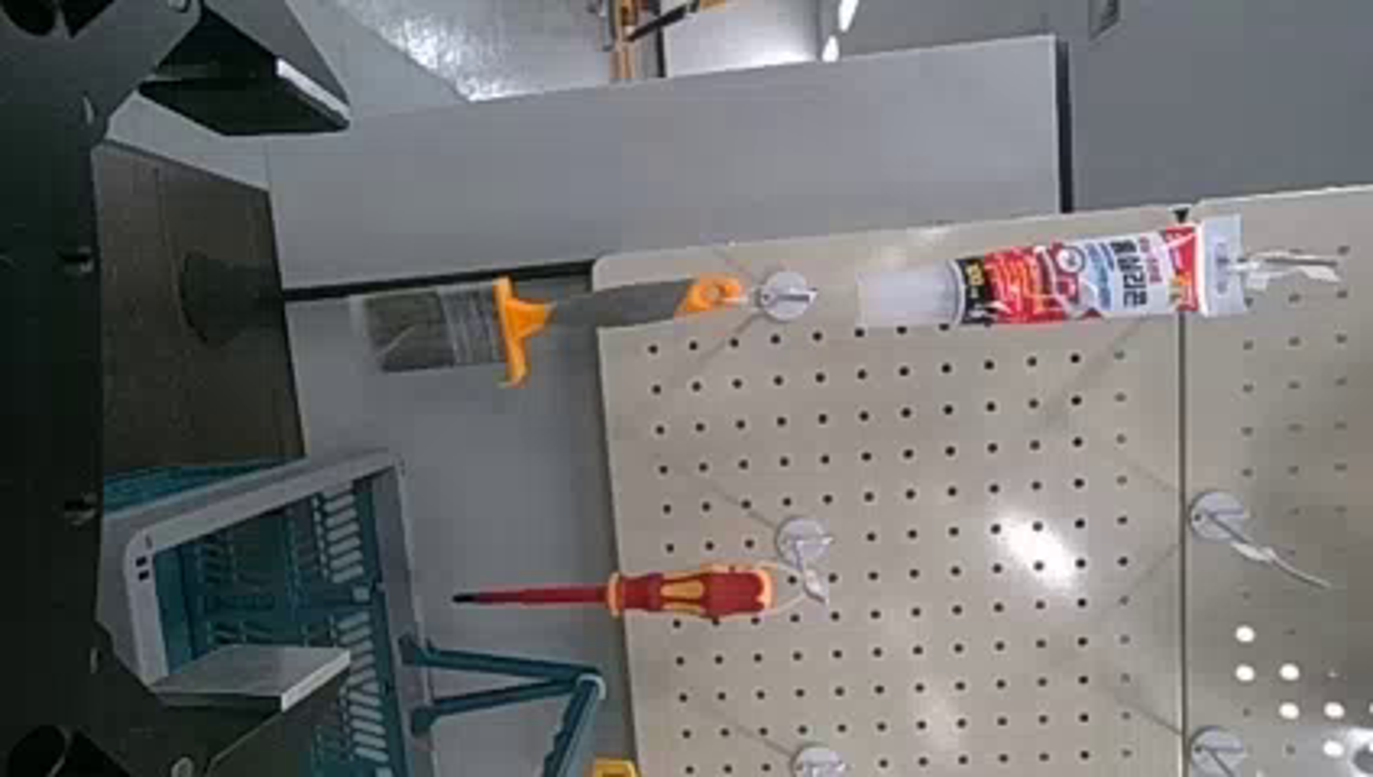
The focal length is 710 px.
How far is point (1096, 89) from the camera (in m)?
0.503
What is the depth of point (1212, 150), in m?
0.503
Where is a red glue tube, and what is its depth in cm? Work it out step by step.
Pixel: (1164, 270)
Endpoints: (858, 281), (1259, 265)
Apparent span = √((1259 − 858)² + (281 − 265)²) = 401 px
Real span ≈ 21.6 cm
Distance = focal length × real span / apparent span = 710 × 21.6 / 401 = 38.2 cm
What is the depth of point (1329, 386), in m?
0.464
